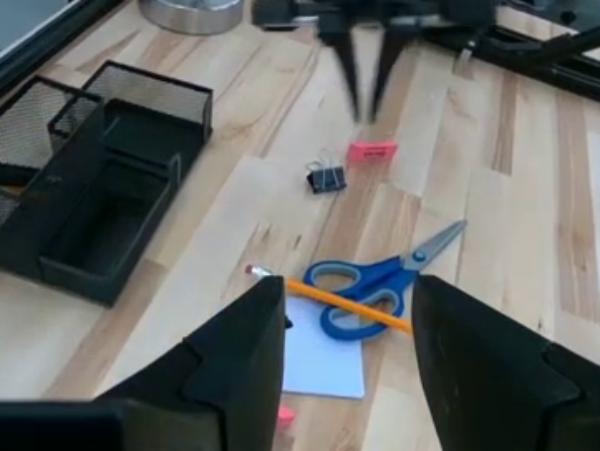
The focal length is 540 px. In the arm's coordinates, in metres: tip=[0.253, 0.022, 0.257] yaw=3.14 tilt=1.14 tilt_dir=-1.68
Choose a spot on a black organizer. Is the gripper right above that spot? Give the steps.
Black organizer: at (62, 231)
Going straight down, the gripper lands: below the picture
Offset right in the picture: about -0.139 m
Offset up in the picture: about 0.203 m
Picture right, in the arm's axes = (cos(yaw), sin(yaw)) = (cos(3.14), sin(3.14)) = (-1.000, 0.002)
Picture up, in the arm's axes = (-sin(yaw), cos(yaw)) = (-0.002, -1.000)
Move = offset right * picture right + offset up * picture up = -0.139 * (-1.000, 0.002) + 0.203 * (-0.002, -1.000) = (0.139, -0.203) m
Goal = tip + move = (0.253, 0.022) + (0.139, -0.203) = (0.392, -0.181) m
Distance to move = sqrt(0.139^2 + (-0.203)^2) = 0.246 m
Lined up (within 0.02 m)? 0.246 >= 0.02, so no
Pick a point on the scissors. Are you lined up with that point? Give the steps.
Scissors: at (383, 277)
Going straight down, the gripper lands: below the picture
Offset right in the picture: about 0.111 m
Offset up in the picture: about 0.207 m
Picture right, in the arm's axes = (cos(yaw), sin(yaw)) = (cos(3.14), sin(3.14)) = (-1.000, 0.002)
Picture up, in the arm's axes = (-sin(yaw), cos(yaw)) = (-0.002, -1.000)
Move = offset right * picture right + offset up * picture up = 0.111 * (-1.000, 0.002) + 0.207 * (-0.002, -1.000) = (-0.111, -0.207) m
Goal = tip + move = (0.253, 0.022) + (-0.111, -0.207) = (0.142, -0.185) m
Distance to move = sqrt((-0.111)^2 + (-0.207)^2) = 0.235 m
Lined up (within 0.02 m)? 0.235 >= 0.02, so no
